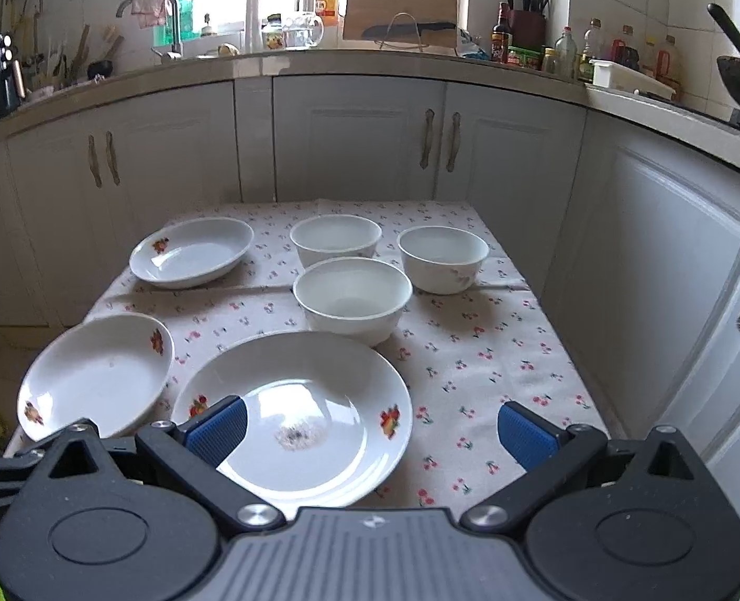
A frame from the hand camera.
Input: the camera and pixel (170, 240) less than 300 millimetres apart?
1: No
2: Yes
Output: 1
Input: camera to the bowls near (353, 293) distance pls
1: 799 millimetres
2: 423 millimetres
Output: 2
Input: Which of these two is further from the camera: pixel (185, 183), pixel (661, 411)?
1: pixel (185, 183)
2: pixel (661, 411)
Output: 1
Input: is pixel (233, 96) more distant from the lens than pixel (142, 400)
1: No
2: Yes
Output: 2
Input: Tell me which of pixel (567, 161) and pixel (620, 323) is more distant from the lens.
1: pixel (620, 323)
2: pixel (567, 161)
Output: 2
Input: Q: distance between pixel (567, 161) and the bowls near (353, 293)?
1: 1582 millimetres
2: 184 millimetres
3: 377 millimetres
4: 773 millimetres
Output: 4
